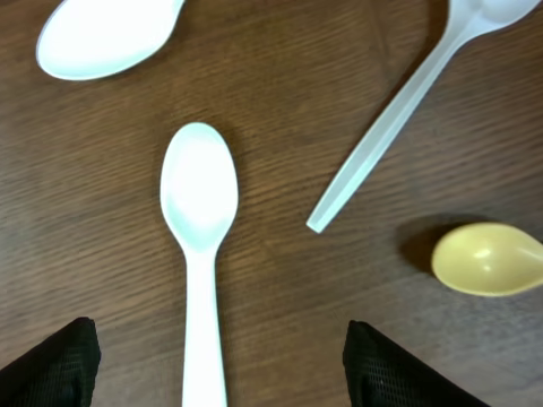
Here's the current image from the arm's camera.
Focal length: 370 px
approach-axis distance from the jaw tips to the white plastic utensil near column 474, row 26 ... 100 millimeters
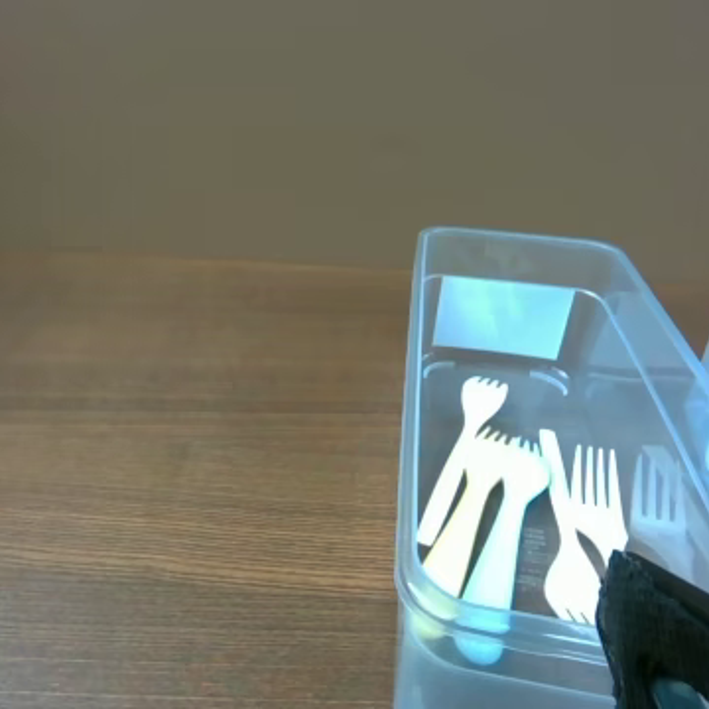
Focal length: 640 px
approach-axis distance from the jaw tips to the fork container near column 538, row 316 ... 343 millimeters
